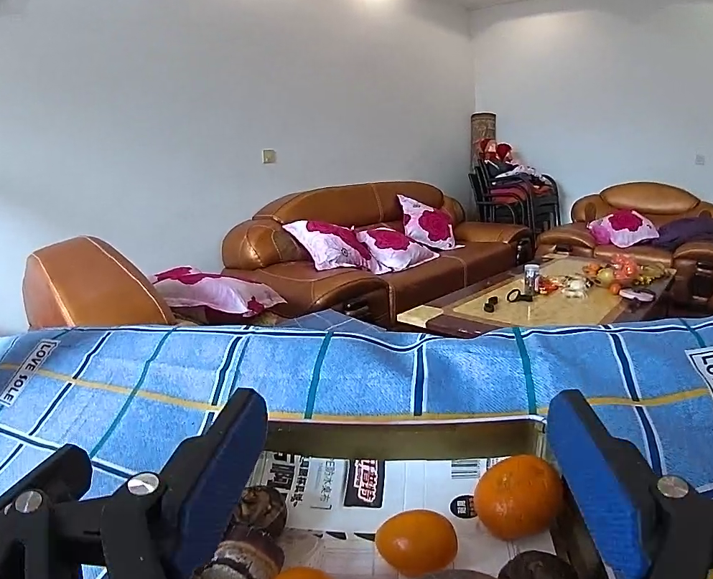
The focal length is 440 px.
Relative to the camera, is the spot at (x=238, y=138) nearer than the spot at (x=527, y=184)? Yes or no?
yes
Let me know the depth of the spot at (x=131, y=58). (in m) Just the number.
1.96
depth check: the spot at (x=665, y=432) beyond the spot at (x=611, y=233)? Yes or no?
no
